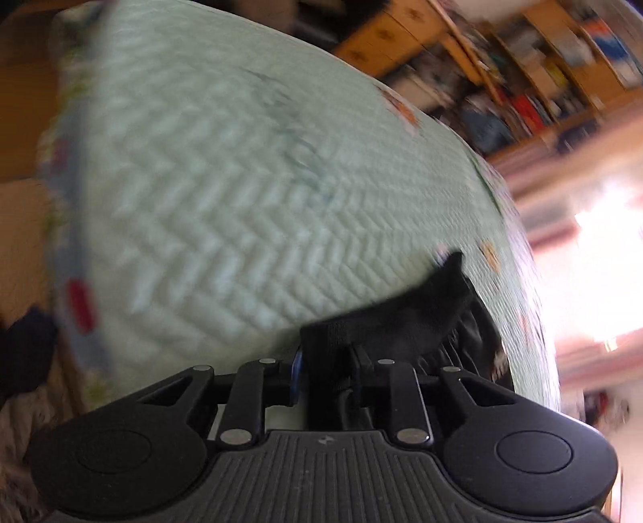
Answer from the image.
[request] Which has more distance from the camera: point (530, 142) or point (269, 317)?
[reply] point (530, 142)
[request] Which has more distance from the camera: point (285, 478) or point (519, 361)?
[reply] point (519, 361)
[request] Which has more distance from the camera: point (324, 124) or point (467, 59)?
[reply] point (467, 59)
